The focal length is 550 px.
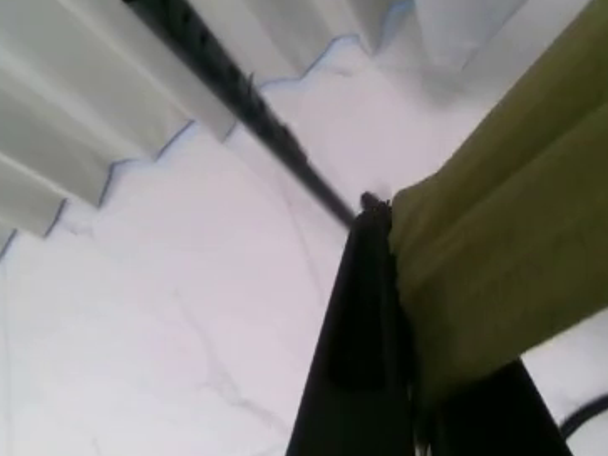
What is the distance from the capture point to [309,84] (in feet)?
4.43

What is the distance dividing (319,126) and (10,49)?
64.5cm

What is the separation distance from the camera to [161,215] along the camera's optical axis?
4.546ft

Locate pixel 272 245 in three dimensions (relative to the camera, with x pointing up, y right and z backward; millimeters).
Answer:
(-39, -66, -1216)

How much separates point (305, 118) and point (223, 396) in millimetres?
661

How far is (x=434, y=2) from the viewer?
71.5 cm

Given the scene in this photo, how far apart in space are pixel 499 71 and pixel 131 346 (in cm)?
102.0

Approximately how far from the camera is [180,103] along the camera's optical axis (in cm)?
127.4

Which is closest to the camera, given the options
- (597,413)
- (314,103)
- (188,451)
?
(597,413)

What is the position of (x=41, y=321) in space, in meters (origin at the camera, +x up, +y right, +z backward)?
(-0.232, -0.649, -1.397)

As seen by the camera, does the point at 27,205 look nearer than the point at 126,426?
No

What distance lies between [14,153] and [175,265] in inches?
17.11

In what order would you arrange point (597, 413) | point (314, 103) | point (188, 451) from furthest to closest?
1. point (314, 103)
2. point (188, 451)
3. point (597, 413)

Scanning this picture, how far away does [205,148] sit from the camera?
4.639 ft

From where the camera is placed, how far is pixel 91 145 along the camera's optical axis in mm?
1402

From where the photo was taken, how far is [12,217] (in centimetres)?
142.6

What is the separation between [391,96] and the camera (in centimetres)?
123.2

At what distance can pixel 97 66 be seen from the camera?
1210 millimetres

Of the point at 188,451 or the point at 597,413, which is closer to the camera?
the point at 597,413

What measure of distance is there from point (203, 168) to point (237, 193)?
138 mm

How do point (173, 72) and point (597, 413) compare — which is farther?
point (173, 72)

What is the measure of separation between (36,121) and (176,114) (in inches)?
12.43

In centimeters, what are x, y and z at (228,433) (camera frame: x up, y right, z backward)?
(-40.7, -14.5, -108.1)
